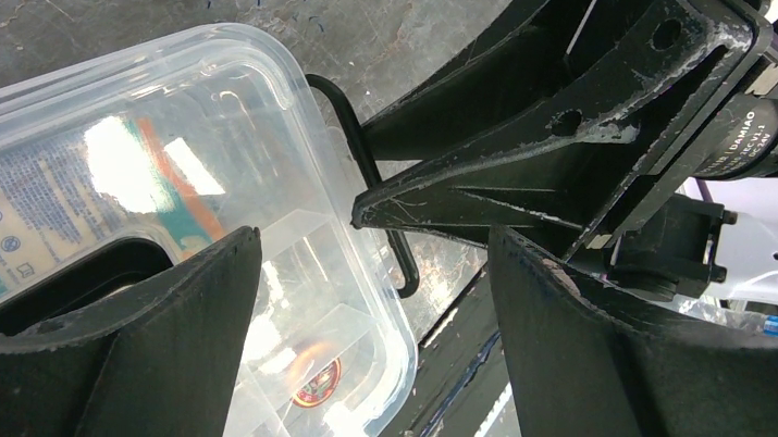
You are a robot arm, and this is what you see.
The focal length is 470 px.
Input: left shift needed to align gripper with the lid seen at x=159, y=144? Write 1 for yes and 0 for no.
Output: 1
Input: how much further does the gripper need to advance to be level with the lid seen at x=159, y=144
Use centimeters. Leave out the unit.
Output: 9.4
